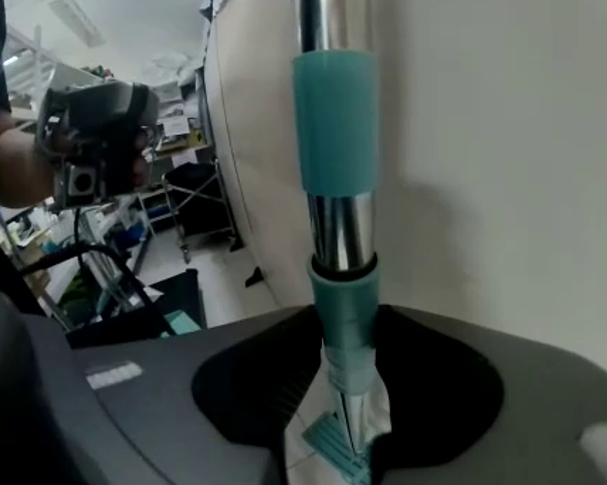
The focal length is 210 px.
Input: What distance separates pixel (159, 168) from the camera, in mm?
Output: 2474 mm
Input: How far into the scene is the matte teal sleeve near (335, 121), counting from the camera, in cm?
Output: 5.9 cm
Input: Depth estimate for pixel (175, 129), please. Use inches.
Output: 92.7 in
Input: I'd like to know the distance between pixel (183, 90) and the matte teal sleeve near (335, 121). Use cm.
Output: 320.3 cm
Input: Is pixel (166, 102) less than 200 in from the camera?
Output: yes
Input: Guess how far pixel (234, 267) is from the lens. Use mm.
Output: 1769 mm
